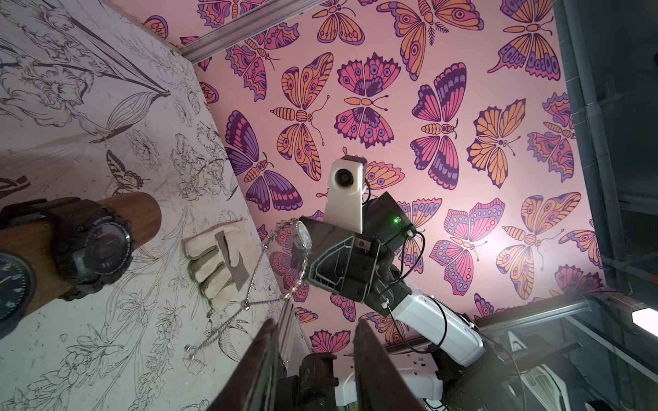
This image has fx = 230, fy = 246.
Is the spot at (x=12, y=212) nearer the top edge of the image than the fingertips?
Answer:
Yes.
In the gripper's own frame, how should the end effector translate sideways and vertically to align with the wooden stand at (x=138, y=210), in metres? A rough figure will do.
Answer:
It's 0.18 metres left and 0.02 metres down.
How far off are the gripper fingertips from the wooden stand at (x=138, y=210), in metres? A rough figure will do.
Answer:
Estimated at 0.22 metres.
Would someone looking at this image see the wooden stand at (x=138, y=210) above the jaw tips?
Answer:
Yes.
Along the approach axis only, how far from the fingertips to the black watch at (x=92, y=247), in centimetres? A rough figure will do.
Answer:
Roughly 7 centimetres ahead of the tips.
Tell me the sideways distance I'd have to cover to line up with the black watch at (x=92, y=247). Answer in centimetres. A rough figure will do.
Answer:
That's 16 centimetres left.
